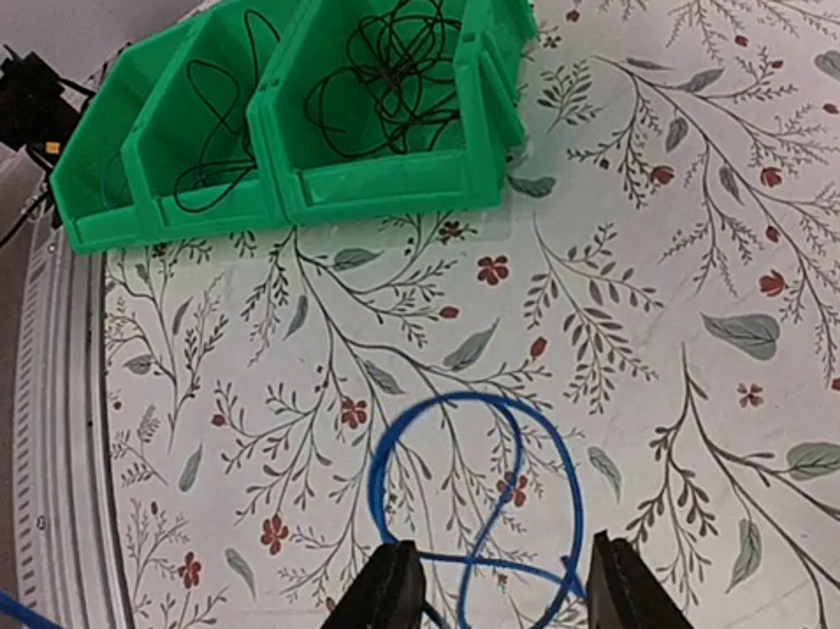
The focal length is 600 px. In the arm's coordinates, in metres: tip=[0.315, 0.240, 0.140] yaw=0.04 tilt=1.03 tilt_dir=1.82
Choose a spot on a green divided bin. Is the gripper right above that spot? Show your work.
Green divided bin: at (183, 167)
Spot straight below the gripper: (615, 573)
Gap right in the picture ≈ -0.254 m
Gap up in the picture ≈ 0.244 m
Picture right, in the arm's axes = (cos(yaw), sin(yaw)) = (cos(0.04), sin(0.04)) = (0.999, 0.040)
Picture up, in the arm's axes = (-sin(yaw), cos(yaw)) = (-0.040, 0.999)
Move = gap right * picture right + gap up * picture up = -0.254 * (0.999, 0.040) + 0.244 * (-0.040, 0.999) = (-0.264, 0.234) m
New position = tip + move = (0.315, 0.240) + (-0.264, 0.234) = (0.051, 0.474) m
Distance to move = sqrt((-0.264)^2 + 0.234^2) = 0.353 m
Lined up (within 0.02 m)? 0.353 >= 0.02, so no
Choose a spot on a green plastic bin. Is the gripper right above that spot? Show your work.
Green plastic bin: at (457, 174)
Spot straight below the gripper: (615, 573)
Gap right in the picture ≈ -0.049 m
Gap up in the picture ≈ 0.172 m
Picture right, in the arm's axes = (cos(yaw), sin(yaw)) = (cos(0.04), sin(0.04)) = (0.999, 0.040)
Picture up, in the arm's axes = (-sin(yaw), cos(yaw)) = (-0.040, 0.999)
Move = gap right * picture right + gap up * picture up = -0.049 * (0.999, 0.040) + 0.172 * (-0.040, 0.999) = (-0.056, 0.170) m
New position = tip + move = (0.315, 0.240) + (-0.056, 0.170) = (0.259, 0.410) m
Distance to move = sqrt((-0.056)^2 + 0.170^2) = 0.179 m
Lined up (within 0.02 m)? 0.179 >= 0.02, so no
